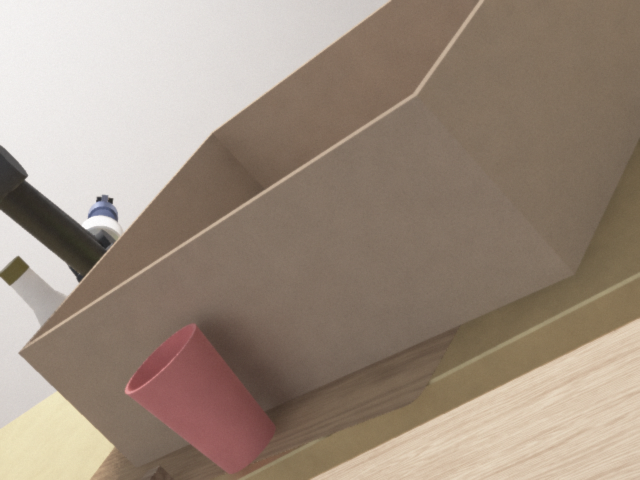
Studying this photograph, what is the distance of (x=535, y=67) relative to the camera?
3.176 feet

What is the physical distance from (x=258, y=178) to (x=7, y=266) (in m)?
0.328

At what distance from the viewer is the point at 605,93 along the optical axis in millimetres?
1015

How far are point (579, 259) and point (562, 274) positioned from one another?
1.7 centimetres

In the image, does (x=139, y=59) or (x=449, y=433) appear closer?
(x=449, y=433)

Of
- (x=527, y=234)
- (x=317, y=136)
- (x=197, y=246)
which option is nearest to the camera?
(x=527, y=234)

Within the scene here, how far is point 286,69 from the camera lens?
16.489 ft

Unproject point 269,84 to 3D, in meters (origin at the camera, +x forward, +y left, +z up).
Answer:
(4.984, 0.194, 0.597)

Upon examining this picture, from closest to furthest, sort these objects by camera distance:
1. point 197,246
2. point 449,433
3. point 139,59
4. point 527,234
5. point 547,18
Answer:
point 527,234 < point 547,18 < point 197,246 < point 449,433 < point 139,59

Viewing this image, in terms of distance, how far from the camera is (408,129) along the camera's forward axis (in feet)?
2.926

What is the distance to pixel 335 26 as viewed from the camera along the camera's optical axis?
5149 millimetres

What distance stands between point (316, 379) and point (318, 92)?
432mm

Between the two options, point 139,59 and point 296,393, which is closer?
point 296,393

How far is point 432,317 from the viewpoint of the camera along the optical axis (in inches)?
39.32

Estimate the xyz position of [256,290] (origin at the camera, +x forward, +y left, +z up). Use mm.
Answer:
(1072, 52, -42)

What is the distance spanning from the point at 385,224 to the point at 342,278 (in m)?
0.077

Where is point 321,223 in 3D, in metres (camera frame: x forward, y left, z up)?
(0.988, -0.001, 0.013)

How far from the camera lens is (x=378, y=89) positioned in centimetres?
139.7

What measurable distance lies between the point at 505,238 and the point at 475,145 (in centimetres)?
7.3

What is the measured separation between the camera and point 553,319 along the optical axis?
879mm

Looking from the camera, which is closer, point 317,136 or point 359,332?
point 359,332

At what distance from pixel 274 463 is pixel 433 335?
171mm

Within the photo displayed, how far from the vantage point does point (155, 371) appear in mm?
1129
